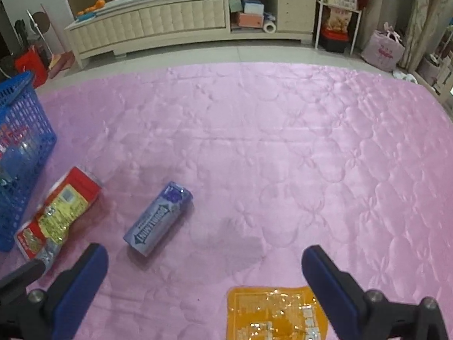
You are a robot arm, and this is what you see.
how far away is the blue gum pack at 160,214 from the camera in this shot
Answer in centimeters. Its depth is about 21.1 cm.
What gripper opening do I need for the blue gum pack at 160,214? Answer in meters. Something like 0.030 m.
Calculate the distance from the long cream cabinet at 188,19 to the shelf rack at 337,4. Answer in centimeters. About 93.0 cm.
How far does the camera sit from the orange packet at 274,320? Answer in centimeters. Maybe 15.7 cm.
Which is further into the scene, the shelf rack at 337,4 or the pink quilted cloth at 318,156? the shelf rack
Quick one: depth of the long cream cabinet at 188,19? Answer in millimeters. Looks like 1185 mm.
